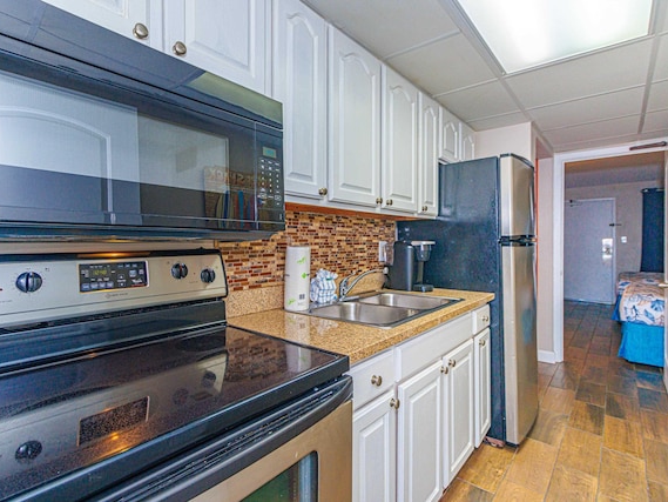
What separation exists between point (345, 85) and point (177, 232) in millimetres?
1035

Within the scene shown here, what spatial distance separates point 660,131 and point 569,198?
423 centimetres

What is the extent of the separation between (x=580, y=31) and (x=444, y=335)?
1488mm

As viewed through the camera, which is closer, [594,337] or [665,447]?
[665,447]

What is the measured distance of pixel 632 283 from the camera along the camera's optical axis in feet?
14.0

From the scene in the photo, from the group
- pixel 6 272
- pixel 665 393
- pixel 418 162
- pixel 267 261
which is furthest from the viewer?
pixel 665 393

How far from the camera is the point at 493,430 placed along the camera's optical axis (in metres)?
2.14

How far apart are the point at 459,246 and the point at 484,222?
8.0 inches

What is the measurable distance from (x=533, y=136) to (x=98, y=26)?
310cm

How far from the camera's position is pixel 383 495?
119cm

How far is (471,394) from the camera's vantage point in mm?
1858

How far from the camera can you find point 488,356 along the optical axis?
2104 millimetres

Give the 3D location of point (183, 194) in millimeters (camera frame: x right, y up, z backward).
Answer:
(-372, 139, -866)

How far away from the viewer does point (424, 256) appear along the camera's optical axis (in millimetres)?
2185

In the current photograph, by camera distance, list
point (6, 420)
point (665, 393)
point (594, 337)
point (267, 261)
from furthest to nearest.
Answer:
point (594, 337)
point (665, 393)
point (267, 261)
point (6, 420)

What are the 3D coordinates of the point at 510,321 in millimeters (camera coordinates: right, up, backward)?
(993, -399, -2067)

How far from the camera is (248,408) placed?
2.16 feet

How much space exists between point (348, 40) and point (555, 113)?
1884 mm

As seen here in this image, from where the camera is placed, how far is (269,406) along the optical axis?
0.70 metres

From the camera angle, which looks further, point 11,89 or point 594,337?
point 594,337

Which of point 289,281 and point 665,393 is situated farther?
point 665,393

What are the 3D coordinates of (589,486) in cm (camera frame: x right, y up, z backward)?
(124, -114, -180)

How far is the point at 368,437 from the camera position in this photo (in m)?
1.12
